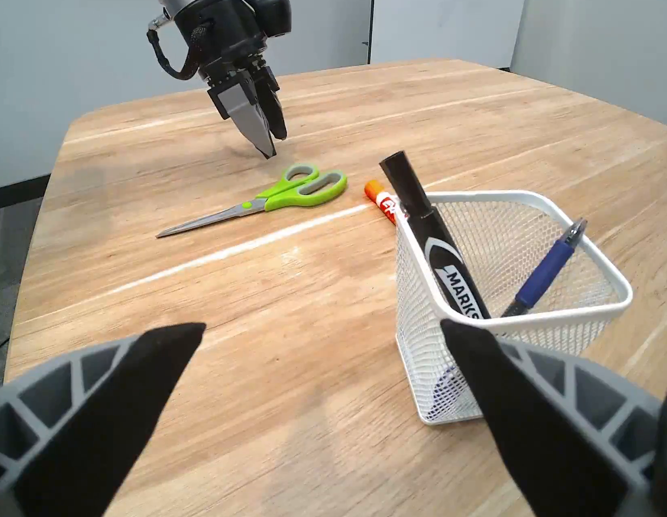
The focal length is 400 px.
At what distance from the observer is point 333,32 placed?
6.678 feet

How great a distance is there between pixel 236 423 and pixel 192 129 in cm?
46.4

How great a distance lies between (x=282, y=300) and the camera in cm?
30.7

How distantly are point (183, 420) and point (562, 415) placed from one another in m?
0.22

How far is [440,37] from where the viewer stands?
2.13 m

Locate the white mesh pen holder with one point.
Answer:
[499, 196]

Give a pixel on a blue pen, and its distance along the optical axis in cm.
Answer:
(542, 275), 19.8 cm

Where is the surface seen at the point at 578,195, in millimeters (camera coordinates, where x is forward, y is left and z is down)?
(445, -291, -71)

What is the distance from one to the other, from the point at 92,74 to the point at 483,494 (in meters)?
2.02

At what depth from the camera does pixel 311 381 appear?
0.25 metres

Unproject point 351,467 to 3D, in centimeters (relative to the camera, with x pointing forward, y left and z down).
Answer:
(21.4, -1.0, 11.5)

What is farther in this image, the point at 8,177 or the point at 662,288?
the point at 8,177

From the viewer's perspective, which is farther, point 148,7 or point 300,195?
point 148,7

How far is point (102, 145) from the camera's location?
515mm

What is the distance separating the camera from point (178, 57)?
170.2 centimetres

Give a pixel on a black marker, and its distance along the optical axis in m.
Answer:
(429, 235), 0.199 m

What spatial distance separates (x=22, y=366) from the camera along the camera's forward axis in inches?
9.62

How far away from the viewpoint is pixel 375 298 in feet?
1.02

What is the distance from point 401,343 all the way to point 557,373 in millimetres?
187
